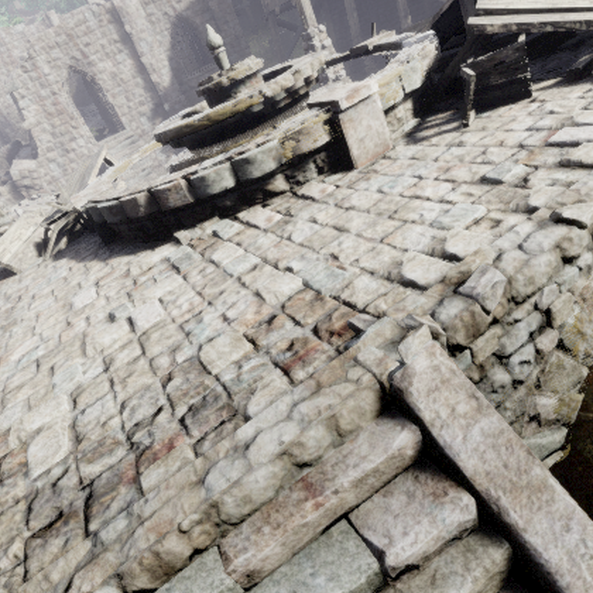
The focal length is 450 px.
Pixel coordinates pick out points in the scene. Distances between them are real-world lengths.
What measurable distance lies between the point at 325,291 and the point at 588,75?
4.01 meters

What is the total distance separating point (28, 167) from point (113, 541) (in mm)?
25582

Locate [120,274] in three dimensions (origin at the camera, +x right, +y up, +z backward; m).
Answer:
(-2.20, 0.27, -5.41)

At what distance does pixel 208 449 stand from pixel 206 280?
83.8 inches

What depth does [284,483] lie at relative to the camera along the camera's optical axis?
222 centimetres

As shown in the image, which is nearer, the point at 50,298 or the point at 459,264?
the point at 459,264

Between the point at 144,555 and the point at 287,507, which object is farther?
the point at 287,507

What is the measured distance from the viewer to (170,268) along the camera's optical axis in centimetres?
491

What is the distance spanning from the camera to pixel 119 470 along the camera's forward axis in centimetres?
255

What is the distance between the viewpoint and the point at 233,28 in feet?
84.5

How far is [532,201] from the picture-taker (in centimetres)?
326

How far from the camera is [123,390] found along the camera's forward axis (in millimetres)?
3228

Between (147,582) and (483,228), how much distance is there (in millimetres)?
2930

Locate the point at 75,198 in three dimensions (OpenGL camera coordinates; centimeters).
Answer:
(-338, 149, -651)

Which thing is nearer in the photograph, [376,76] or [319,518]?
[319,518]

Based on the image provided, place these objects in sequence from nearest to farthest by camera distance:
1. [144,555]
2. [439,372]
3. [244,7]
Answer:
[144,555], [439,372], [244,7]

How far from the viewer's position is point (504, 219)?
3.28 meters

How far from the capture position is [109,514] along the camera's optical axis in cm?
231

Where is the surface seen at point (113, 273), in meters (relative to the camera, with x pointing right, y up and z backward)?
(-2.34, 0.30, -5.53)

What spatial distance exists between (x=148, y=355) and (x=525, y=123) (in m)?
4.13

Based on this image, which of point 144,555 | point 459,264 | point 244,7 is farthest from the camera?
point 244,7

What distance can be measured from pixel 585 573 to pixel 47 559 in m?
2.47

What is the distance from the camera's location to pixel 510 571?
2.22 meters
